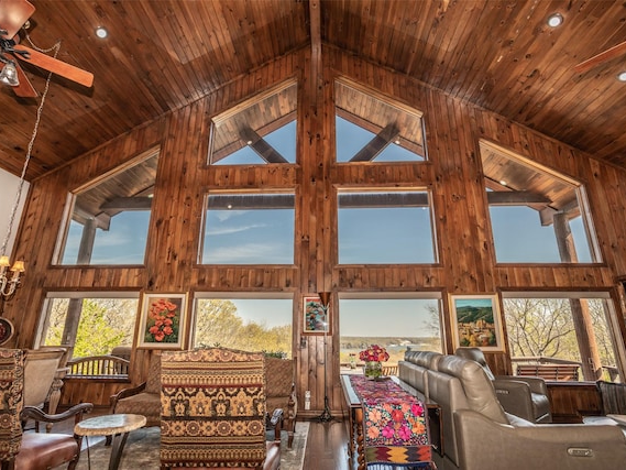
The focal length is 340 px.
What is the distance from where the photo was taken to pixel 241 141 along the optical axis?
692 centimetres

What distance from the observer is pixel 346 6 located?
246 inches

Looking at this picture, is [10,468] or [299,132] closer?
[10,468]

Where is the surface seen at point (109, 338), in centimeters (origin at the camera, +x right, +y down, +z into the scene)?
(-371, 188, 608)

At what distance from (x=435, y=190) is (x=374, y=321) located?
2.66 m

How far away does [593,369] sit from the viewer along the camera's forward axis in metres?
6.00

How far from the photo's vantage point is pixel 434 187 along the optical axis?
6332 mm

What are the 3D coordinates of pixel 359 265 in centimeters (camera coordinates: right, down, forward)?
(80, 54, 590)

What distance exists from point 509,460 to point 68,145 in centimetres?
789

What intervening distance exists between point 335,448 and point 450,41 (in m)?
6.45

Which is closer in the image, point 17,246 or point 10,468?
point 10,468

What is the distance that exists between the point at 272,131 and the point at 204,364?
576 centimetres

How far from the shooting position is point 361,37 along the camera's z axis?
22.2 feet

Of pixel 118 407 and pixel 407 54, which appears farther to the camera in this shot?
pixel 407 54

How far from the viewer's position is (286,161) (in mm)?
6663

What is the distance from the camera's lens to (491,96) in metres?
6.40

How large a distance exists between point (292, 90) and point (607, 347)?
7476mm

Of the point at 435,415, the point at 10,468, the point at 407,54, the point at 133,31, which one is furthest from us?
the point at 407,54

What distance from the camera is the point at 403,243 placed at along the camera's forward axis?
6090 mm

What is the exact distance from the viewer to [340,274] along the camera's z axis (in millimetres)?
5846

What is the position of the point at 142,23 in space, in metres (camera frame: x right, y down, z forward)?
(-2.66, -3.29, 5.22)

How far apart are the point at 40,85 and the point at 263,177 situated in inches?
148

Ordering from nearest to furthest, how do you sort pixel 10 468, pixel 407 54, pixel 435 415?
pixel 10 468 → pixel 435 415 → pixel 407 54
